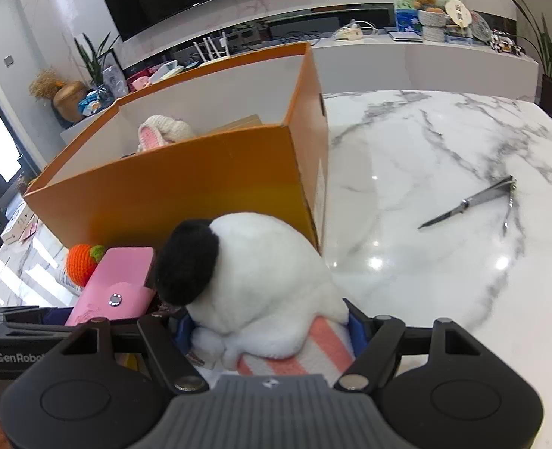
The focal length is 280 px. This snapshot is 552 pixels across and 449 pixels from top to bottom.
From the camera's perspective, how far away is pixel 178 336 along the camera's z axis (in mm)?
94

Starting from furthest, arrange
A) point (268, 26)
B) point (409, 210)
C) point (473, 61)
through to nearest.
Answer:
point (268, 26) > point (473, 61) > point (409, 210)

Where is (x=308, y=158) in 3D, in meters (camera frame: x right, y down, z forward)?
(0.022, -0.045, 0.183)

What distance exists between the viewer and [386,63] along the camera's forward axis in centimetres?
116.1

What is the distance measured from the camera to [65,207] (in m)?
0.216

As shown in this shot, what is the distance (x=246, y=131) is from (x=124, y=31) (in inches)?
77.68

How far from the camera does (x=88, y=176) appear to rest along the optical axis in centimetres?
17.8

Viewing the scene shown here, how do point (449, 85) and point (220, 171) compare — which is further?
point (449, 85)

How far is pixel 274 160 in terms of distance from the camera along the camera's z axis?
0.496 ft

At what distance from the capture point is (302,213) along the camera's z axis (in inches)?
6.96

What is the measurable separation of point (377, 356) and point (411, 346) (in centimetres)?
2.5

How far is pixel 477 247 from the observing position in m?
0.187

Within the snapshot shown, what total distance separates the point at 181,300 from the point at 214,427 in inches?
2.34

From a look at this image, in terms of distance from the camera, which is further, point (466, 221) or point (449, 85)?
point (449, 85)

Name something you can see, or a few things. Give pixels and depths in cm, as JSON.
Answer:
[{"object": "metal nail clipper", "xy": [471, 203], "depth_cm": 21.6}, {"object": "black ear", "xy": [188, 262], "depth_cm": 9.4}]

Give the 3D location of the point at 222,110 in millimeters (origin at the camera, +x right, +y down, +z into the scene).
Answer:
(-72, -155, 348)

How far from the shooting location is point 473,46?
96.8 centimetres

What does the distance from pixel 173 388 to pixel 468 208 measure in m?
0.270
